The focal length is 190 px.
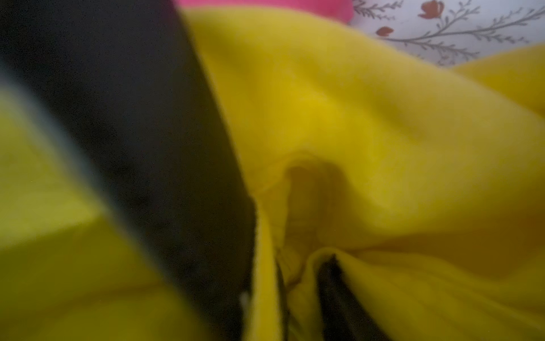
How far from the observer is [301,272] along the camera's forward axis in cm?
8.9

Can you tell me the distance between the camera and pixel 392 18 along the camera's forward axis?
0.483 feet

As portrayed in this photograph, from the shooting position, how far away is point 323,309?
0.068 m

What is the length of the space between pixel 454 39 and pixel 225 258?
0.191 metres

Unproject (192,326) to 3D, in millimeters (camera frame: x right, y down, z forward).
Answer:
(-28, 53, 68)

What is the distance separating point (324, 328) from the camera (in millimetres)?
67

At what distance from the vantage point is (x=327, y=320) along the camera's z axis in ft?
0.212

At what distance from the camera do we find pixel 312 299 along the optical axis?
7.9 centimetres

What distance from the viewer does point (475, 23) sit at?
12.8 cm

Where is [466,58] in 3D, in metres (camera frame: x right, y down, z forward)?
(0.130, -0.067, 0.126)

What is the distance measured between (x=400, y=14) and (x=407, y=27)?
1.2 cm

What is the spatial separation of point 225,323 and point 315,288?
0.134ft

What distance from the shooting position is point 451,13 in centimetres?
13.4

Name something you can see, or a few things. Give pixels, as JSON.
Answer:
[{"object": "belt", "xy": [132, 118]}]

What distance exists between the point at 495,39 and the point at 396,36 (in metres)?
0.057
